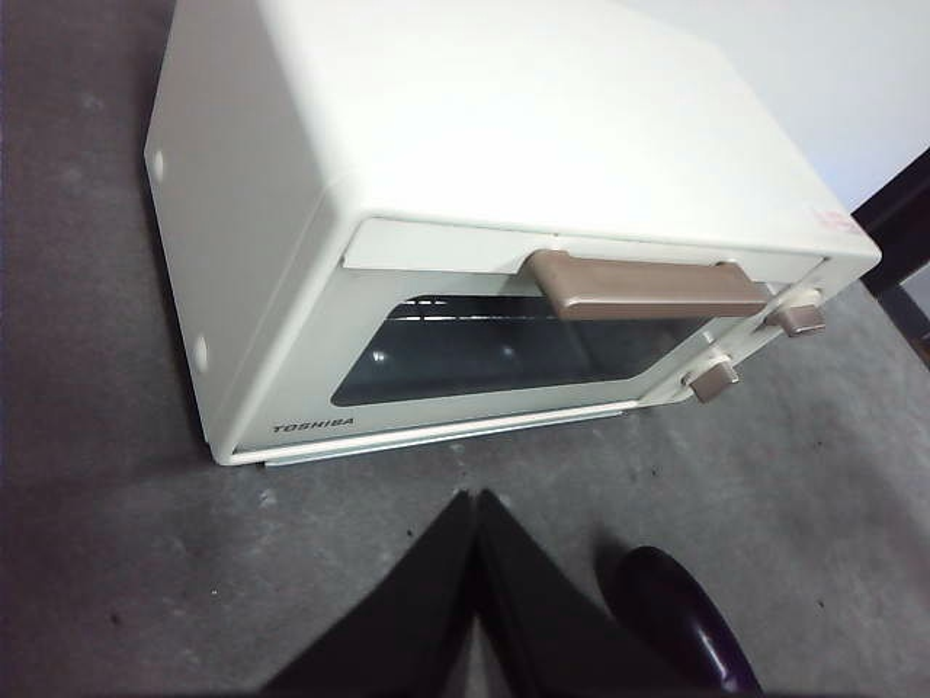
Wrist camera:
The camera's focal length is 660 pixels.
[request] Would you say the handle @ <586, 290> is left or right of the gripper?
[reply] For the handle @ <586, 290>, it's right.
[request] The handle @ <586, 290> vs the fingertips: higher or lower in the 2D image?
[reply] The handle @ <586, 290> is higher in the 2D image.
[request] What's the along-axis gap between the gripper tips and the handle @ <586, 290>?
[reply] 135mm more.
